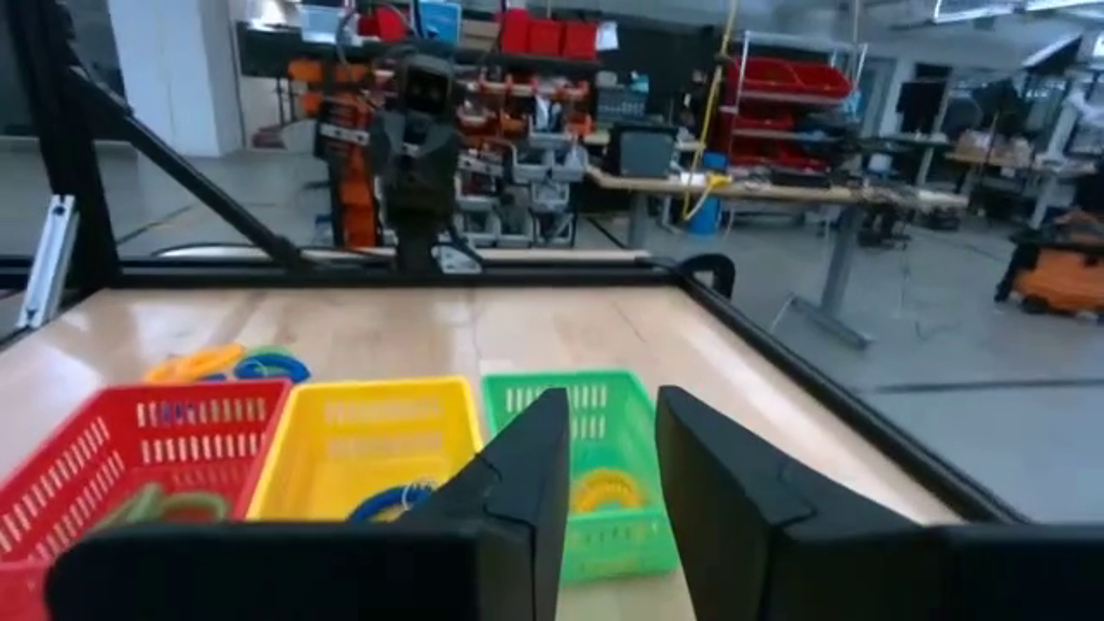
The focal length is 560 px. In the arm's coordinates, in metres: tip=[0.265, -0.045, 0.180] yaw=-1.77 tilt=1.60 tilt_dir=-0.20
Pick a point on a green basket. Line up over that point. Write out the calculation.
Green basket: pixel (618, 542)
Where the gripper would land: below the picture
Error right in the picture: about 0.029 m
Error up in the picture: about 0.128 m
Picture right, in the arm's axes = (cos(yaw), sin(yaw)) = (cos(-1.77), sin(-1.77)) = (-0.198, -0.980)
Picture up, in the arm's axes = (-sin(yaw), cos(yaw)) = (0.980, -0.198)
Move = error right * picture right + error up * picture up = 0.029 * (-0.198, -0.980) + 0.128 * (0.980, -0.198) = (0.120, -0.054) m
New position = tip + move = (0.265, -0.045) + (0.120, -0.054) = (0.385, -0.099) m
Distance to move = sqrt(0.120^2 + (-0.054)^2) = 0.132 m
Lined up before moving (within 0.02 m)? 0.132 >= 0.02, so no
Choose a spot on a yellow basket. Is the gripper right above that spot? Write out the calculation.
Yellow basket: pixel (373, 437)
Where the gripper would land: below the picture
Error right in the picture: about -0.123 m
Error up in the picture: about 0.227 m
Picture right, in the arm's axes = (cos(yaw), sin(yaw)) = (cos(-1.77), sin(-1.77)) = (-0.198, -0.980)
Picture up, in the arm's axes = (-sin(yaw), cos(yaw)) = (0.980, -0.198)
Move = error right * picture right + error up * picture up = -0.123 * (-0.198, -0.980) + 0.227 * (0.980, -0.198) = (0.247, 0.076) m
New position = tip + move = (0.265, -0.045) + (0.247, 0.076) = (0.512, 0.031) m
Distance to move = sqrt(0.247^2 + 0.076^2) = 0.258 m
Lined up (within 0.02 m)? 0.258 >= 0.02, so no
